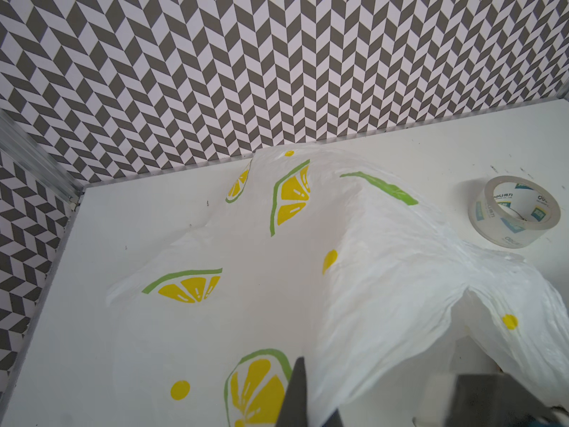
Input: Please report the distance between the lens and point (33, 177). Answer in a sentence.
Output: I'd say 45.7 cm.
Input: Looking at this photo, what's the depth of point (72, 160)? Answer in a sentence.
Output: It's about 49.8 cm away.
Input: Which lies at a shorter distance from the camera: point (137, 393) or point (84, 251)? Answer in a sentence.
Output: Point (137, 393) is nearer.
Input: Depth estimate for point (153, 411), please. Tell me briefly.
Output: 27.3 cm, roughly.
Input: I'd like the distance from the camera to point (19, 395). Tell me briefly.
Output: 29.9 cm.
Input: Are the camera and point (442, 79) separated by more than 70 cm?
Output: no
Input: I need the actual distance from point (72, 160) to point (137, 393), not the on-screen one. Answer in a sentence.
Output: It comes to 43.8 cm.
